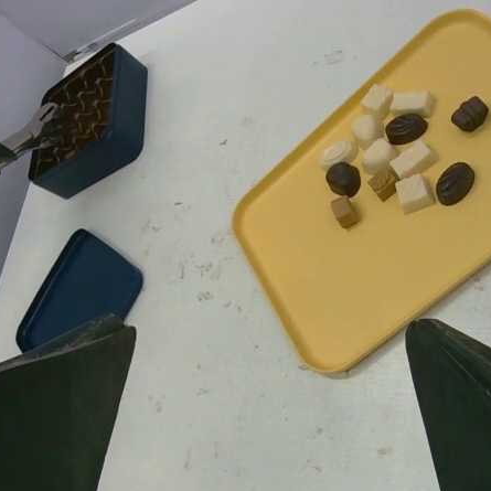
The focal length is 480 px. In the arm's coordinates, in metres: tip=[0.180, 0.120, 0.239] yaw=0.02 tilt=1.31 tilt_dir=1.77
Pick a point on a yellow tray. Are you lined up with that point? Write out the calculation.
Yellow tray: at (353, 280)
Spot straight below the gripper: (461, 397)
Error right in the image ≈ -0.076 m
Error up in the image ≈ 0.104 m
Image right, in the arm's axes = (cos(yaw), sin(yaw)) = (cos(0.02), sin(0.02)) = (1.000, 0.020)
Image up, in the arm's axes = (-sin(yaw), cos(yaw)) = (-0.020, 1.000)
Move = error right × image right + error up × image up = -0.076 × (1.000, 0.020) + 0.104 × (-0.020, 1.000) = (-0.078, 0.102) m
Target = tip + move = (0.180, 0.120) + (-0.078, 0.102) = (0.102, 0.222) m
Length of the move = √((-0.078)² + 0.102²) = 0.128 m
Lined up (within 0.02 m)? 0.128 ≥ 0.02, so no
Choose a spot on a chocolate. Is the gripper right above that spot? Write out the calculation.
Chocolate: at (405, 129)
Spot straight below the gripper: (461, 397)
Error right in the image ≈ -0.012 m
Error up in the image ≈ 0.229 m
Image right, in the arm's axes = (cos(yaw), sin(yaw)) = (cos(0.02), sin(0.02)) = (1.000, 0.020)
Image up, in the arm's axes = (-sin(yaw), cos(yaw)) = (-0.020, 1.000)
Move = error right × image right + error up × image up = -0.012 × (1.000, 0.020) + 0.229 × (-0.020, 1.000) = (-0.017, 0.229) m
Target = tip + move = (0.180, 0.120) + (-0.017, 0.229) = (0.163, 0.349) m
Length of the move = √((-0.017)² + 0.229²) = 0.230 m
Lined up (within 0.02 m)? 0.230 ≥ 0.02, so no
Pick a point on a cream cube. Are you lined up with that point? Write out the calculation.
Cream cube: at (415, 192)
Spot straight below the gripper: (461, 397)
Error right in the image ≈ -0.011 m
Error up in the image ≈ 0.163 m
Image right, in the arm's axes = (cos(yaw), sin(yaw)) = (cos(0.02), sin(0.02)) = (1.000, 0.020)
Image up, in the arm's axes = (-sin(yaw), cos(yaw)) = (-0.020, 1.000)
Move = error right × image right + error up × image up = -0.011 × (1.000, 0.020) + 0.163 × (-0.020, 1.000) = (-0.014, 0.163) m
Target = tip + move = (0.180, 0.120) + (-0.014, 0.163) = (0.166, 0.283) m
Length of the move = √((-0.014)² + 0.163²) = 0.164 m
Lined up (within 0.02 m)? 0.164 ≥ 0.02, so no
